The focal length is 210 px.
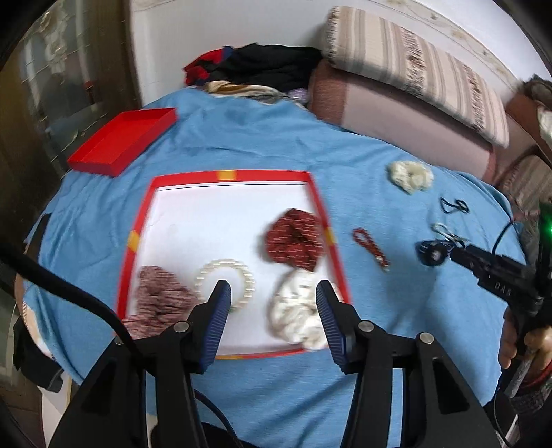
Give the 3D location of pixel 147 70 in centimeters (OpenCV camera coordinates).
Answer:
(-60.0, -75.5, 64.5)

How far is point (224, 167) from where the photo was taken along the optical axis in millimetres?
359

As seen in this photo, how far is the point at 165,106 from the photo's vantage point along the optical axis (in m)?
0.46

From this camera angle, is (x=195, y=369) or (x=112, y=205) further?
(x=112, y=205)

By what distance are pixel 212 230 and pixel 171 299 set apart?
0.364 ft

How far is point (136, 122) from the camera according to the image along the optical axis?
17.47 inches

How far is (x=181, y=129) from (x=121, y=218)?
0.27 metres

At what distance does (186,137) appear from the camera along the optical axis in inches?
16.41

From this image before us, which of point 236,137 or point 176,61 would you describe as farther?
point 176,61

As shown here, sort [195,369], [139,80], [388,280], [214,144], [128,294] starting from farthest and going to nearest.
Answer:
[139,80] > [214,144] > [388,280] > [128,294] > [195,369]

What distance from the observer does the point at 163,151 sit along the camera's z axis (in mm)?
381

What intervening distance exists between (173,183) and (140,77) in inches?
33.63

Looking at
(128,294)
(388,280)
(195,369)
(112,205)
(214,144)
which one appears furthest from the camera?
(214,144)

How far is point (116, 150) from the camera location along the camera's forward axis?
36.9 cm

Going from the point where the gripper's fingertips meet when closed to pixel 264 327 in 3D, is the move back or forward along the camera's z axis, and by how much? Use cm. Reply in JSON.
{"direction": "forward", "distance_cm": 7.7}

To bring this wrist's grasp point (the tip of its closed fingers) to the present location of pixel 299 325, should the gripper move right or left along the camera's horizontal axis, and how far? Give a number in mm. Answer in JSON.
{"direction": "right", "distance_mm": 24}

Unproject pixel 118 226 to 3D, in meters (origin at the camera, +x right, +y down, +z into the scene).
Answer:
(-0.240, -0.007, 0.263)

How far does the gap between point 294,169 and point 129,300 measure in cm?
33.4

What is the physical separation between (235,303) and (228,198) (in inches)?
6.31

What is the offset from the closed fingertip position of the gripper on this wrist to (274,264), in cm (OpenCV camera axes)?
(0.0, 0.6, 12.2)

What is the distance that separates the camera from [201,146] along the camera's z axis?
0.40 meters

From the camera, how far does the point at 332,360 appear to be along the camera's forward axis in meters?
0.19

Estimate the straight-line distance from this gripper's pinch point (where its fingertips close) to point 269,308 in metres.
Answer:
0.10

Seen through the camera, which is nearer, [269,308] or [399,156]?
[269,308]

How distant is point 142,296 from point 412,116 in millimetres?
718

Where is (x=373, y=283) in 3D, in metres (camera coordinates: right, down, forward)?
(0.131, 0.069, 0.255)

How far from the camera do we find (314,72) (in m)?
0.51
